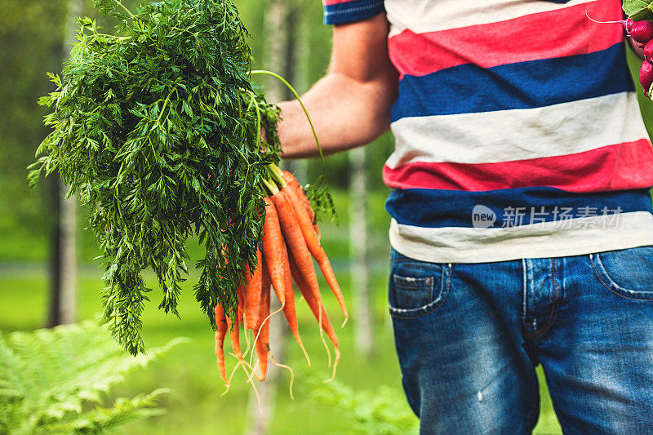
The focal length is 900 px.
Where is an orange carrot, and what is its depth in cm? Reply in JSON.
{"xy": [316, 250], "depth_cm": 114.6}
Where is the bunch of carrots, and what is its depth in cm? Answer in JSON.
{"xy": [280, 276], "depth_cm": 108.8}
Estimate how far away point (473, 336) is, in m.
1.038
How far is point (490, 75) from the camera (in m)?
1.041
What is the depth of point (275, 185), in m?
1.084
